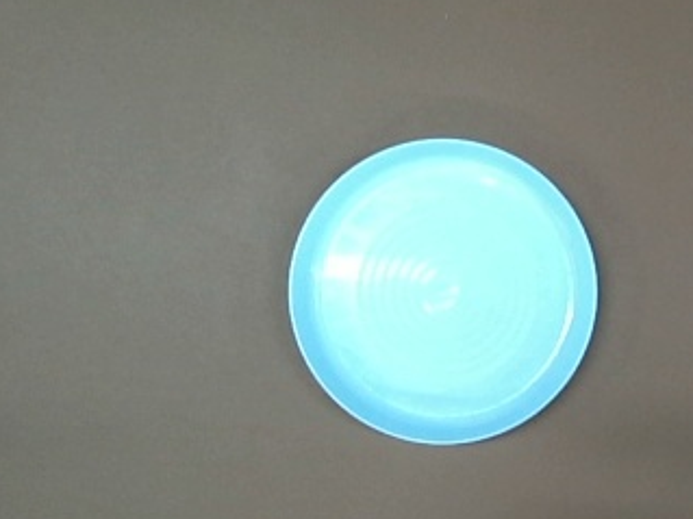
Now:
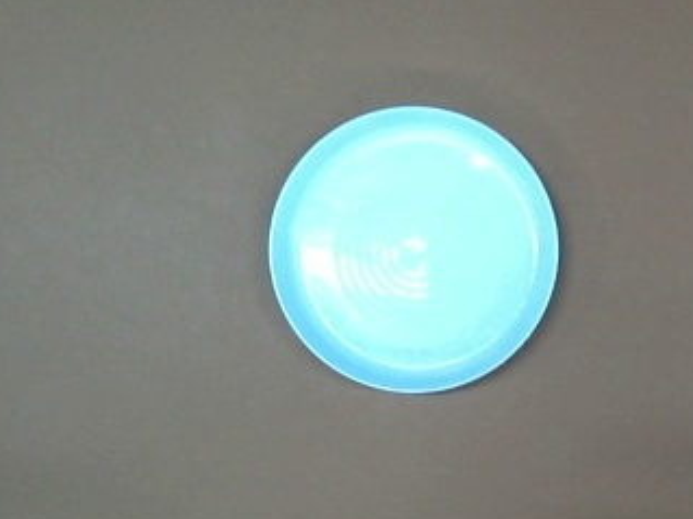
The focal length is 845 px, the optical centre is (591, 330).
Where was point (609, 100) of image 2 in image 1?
[657, 141]
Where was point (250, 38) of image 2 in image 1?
[280, 54]
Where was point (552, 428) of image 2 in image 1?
[579, 486]
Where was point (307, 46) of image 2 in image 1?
[340, 67]
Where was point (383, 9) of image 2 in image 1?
[423, 32]
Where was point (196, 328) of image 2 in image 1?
[206, 362]
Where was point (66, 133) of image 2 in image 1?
[77, 146]
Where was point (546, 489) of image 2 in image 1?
out of view
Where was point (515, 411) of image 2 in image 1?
[541, 466]
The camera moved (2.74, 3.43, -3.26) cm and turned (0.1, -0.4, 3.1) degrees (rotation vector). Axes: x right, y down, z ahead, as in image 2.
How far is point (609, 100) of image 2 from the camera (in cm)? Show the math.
In image 1: (657, 141)
Lens distortion: small
Corrected for the turn = (657, 141) rotated by (-0.1, 0.4, -3.1) degrees = (653, 139)
Disparity in x = 653 - 609 = 44 px
Pixels from centre = 653 - 591 = 62 px
Depth = (focal length * move right - pixels from centre * move ahead) / disparity = (845 * 2.74 - 62 * (-3.26)) / 44 = (2315.3 - (-202.12)) / 44 = 2517.42 / 44 = 57.2 cm
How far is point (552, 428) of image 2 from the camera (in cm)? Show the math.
In image 1: (579, 486)
Lens distortion: small
Corrected for the turn = (579, 486) rotated by (-0.1, 0.4, -3.1) degrees = (593, 488)
Disparity in y = 488 - 428 = 60 px
Pixels from centre = 488 - 330 = 158 px
Depth = (focal length * move down - pixels from centre * move ahead) / disparity = (845 * 3.43 - 158 * (-3.26)) / 60 = (2898.35 - (-515.08)) / 60 = 3413.43 / 60 = 56.9 cm
